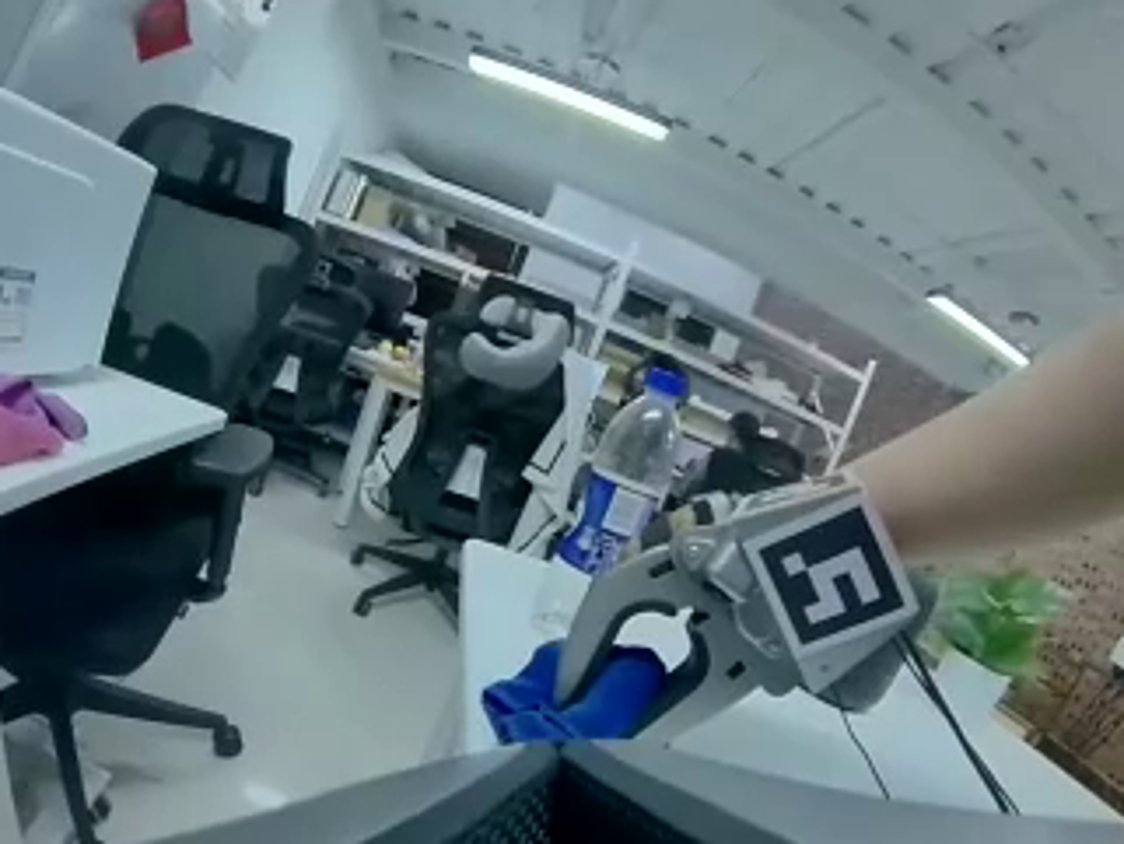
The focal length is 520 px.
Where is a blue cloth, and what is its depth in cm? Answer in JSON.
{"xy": [614, 705], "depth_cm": 27.1}
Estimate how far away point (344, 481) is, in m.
2.41
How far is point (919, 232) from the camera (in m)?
3.03
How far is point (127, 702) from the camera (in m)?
0.80
